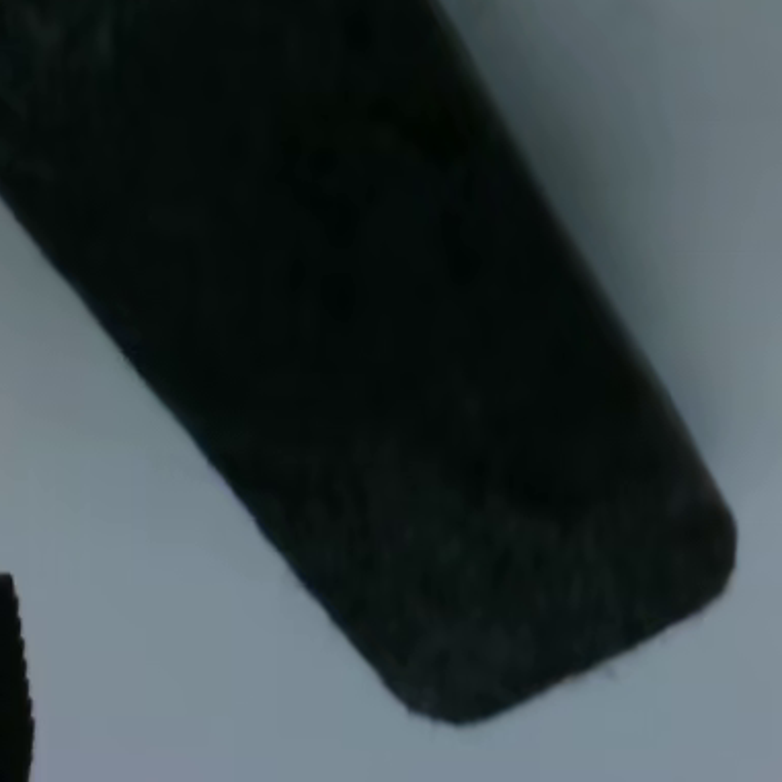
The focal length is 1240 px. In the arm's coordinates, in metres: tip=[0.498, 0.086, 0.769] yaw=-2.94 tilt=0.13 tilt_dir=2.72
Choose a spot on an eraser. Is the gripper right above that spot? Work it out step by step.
Eraser: pixel (329, 251)
Spot straight below the gripper: (423, 444)
Error right in the image ≈ -0.010 m
Error up in the image ≈ 0.025 m
Image right, in the arm's axes = (cos(yaw), sin(yaw)) = (cos(-2.94), sin(-2.94)) = (-0.980, -0.200)
Image up, in the arm's axes = (-sin(yaw), cos(yaw)) = (0.200, -0.980)
Move = error right × image right + error up × image up = -0.010 × (-0.980, -0.200) + 0.025 × (0.200, -0.980) = (0.015, -0.022) m
Target = tip + move = (0.498, 0.086) + (0.015, -0.022) = (0.513, 0.064) m
Length of the move = √(0.015² + (-0.022)²) = 0.027 m
Lined up (within 0.02 m)? 0.027 ≥ 0.02, so no
